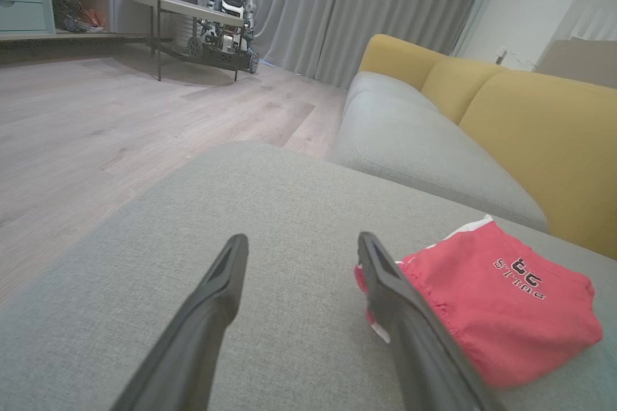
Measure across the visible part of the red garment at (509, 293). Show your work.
Actual size: about 14.9 cm
Edge pixels: (462, 231), (562, 363)
Apparent size = sqrt((562 - 462)^2 + (363 - 231)^2) = 166 px
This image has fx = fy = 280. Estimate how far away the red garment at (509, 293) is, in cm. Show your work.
Distance = focal length * actual size / apparent size = 280 * 14.9 / 166 = 25.1 cm
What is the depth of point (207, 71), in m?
2.363
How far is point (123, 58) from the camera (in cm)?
203.4
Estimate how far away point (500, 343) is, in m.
0.201
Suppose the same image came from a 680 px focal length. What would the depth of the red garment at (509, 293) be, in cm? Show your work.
Distance = focal length * actual size / apparent size = 680 * 14.9 / 166 = 61.0 cm
